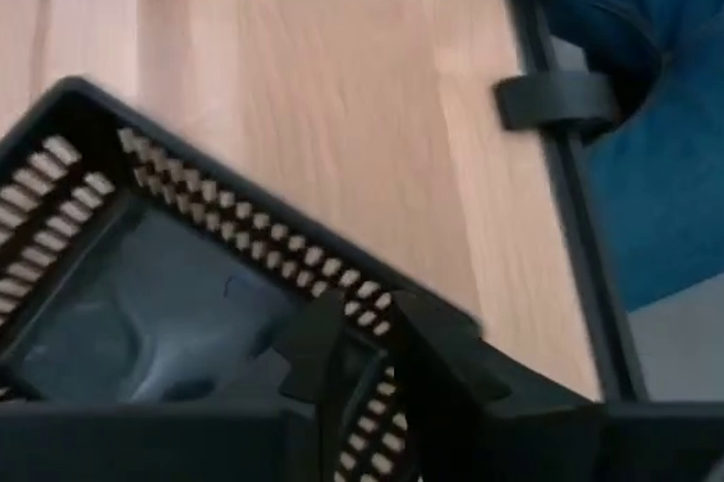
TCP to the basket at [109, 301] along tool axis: 6.8 cm
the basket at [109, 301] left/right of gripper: Left
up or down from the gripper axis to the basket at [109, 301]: Down
